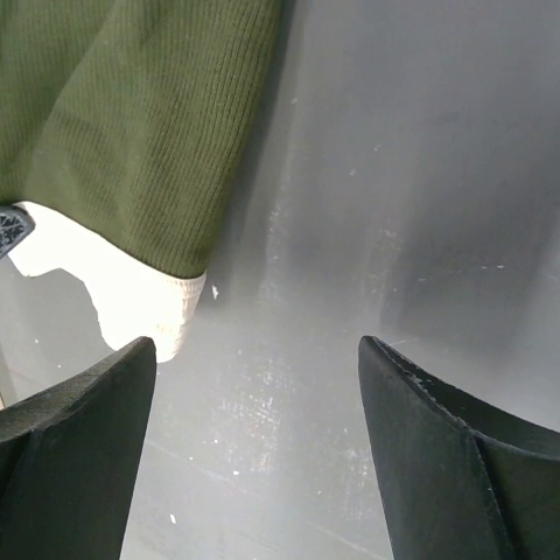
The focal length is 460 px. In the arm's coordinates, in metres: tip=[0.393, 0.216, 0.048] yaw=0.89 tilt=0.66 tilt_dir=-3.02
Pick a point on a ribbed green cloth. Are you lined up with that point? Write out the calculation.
Ribbed green cloth: pixel (106, 110)
Where the gripper would land if it went straight down: (297, 307)
Gap right in the image: about -0.067 m
Gap up in the image: about 0.069 m
Image right, in the arm's axes = (cos(yaw), sin(yaw)) = (cos(0.89), sin(0.89)) = (0.629, 0.777)
Image up, in the arm's axes = (-sin(yaw), cos(yaw)) = (-0.777, 0.629)
Move = gap right * image right + gap up * image up = -0.067 * (0.629, 0.777) + 0.069 * (-0.777, 0.629) = (-0.096, -0.009) m
Goal = tip + move = (0.393, 0.216) + (-0.096, -0.009) = (0.297, 0.207) m
Length of the move = sqrt((-0.096)^2 + (-0.009)^2) = 0.096 m
Lined up (within 0.02 m)? 0.096 >= 0.02, so no
